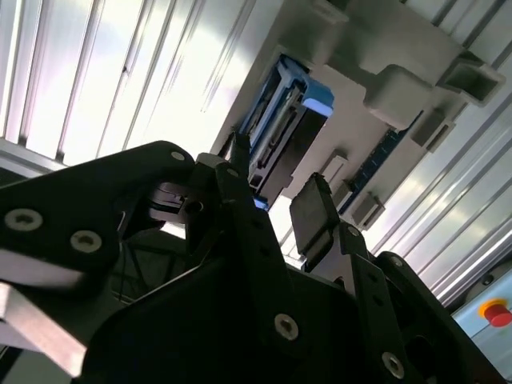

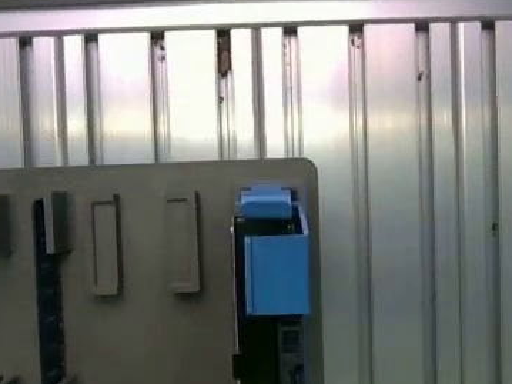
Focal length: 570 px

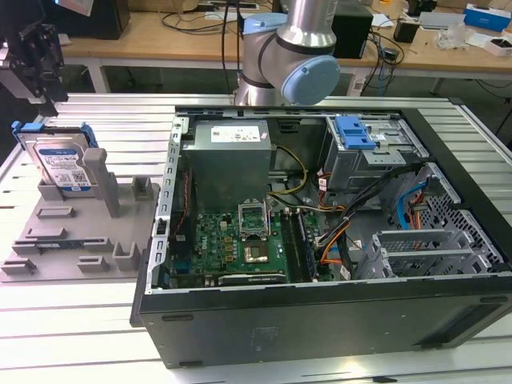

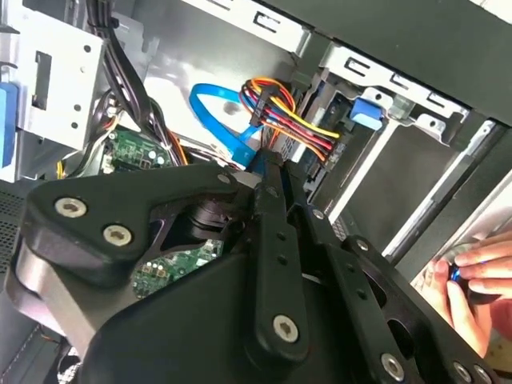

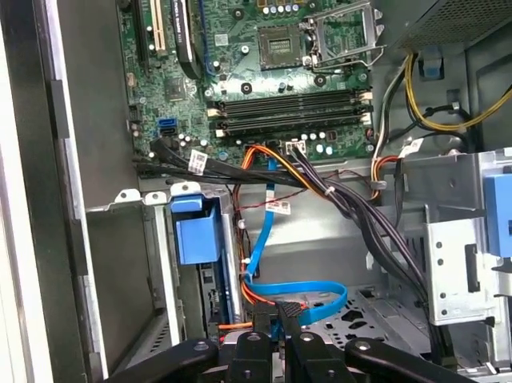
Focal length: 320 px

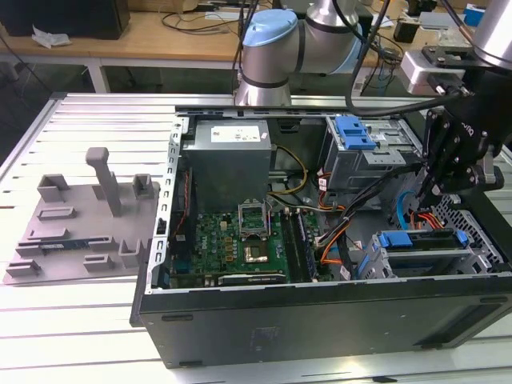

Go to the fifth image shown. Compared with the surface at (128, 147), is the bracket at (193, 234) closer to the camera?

Yes.

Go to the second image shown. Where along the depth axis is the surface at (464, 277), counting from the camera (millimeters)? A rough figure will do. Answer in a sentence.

The depth is 341 mm.

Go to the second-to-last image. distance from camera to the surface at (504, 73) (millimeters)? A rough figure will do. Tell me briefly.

284 mm or so.

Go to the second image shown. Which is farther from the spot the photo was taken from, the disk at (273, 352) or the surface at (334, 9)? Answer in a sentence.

The surface at (334, 9) is more distant.

